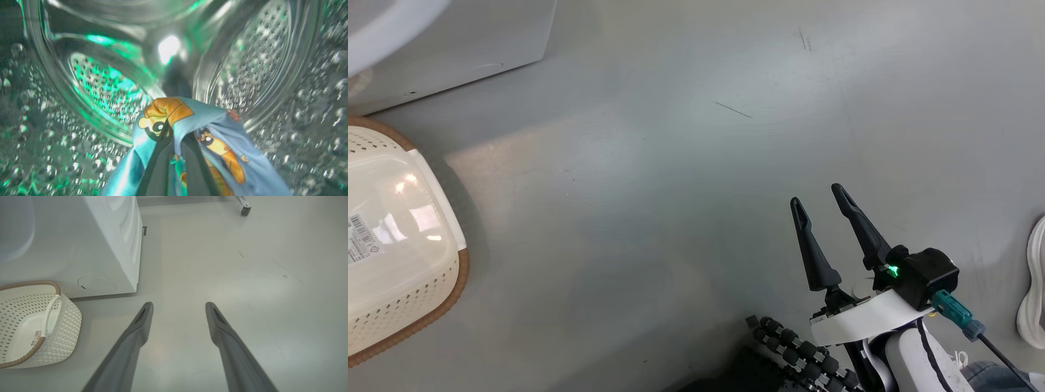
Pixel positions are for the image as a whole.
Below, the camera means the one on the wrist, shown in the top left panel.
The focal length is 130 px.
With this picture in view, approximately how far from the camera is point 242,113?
312 millimetres

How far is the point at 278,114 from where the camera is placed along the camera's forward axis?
0.27 m

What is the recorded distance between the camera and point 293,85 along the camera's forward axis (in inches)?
10.03

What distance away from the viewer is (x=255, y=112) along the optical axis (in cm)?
30.8

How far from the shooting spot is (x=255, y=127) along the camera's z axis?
1.010 ft

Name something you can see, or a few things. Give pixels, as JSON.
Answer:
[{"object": "steel drum", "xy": [103, 87]}, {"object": "clothes", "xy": [217, 131]}]

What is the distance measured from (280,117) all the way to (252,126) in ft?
0.21

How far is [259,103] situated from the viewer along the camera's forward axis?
299 millimetres

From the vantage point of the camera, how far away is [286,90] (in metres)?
0.27

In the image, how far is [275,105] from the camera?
28.4 cm

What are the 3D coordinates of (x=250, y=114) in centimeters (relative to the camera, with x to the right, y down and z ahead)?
(17.8, 4.6, 31.3)

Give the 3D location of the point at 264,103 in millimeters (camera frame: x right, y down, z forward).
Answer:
(201, 21, 295)
